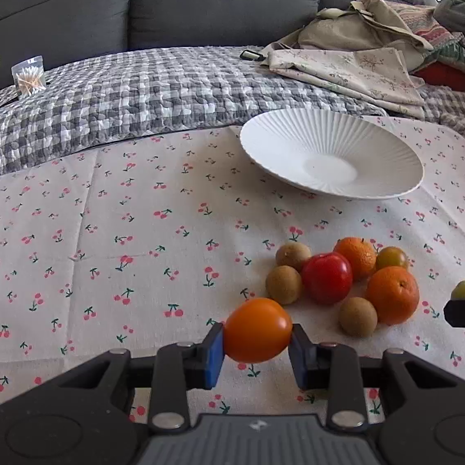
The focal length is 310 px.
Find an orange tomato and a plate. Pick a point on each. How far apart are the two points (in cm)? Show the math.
Orange tomato: pixel (258, 330), depth ≈ 14.1 cm
Plate: pixel (322, 152), depth ≈ 37.5 cm
Difference across the image ≈ 19.1 cm
Depth difference = 37.5 − 14.1 = 23.4 cm
Straight-line distance = √(difference across the image² + depth difference²) = √(19.1² + 23.4²) = 30.2 cm
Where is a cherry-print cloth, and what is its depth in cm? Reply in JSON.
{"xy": [134, 244], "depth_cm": 26.3}
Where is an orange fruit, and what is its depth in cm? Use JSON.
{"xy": [392, 291], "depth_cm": 20.2}
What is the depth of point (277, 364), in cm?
19.6
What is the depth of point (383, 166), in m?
0.34
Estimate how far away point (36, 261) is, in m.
0.24
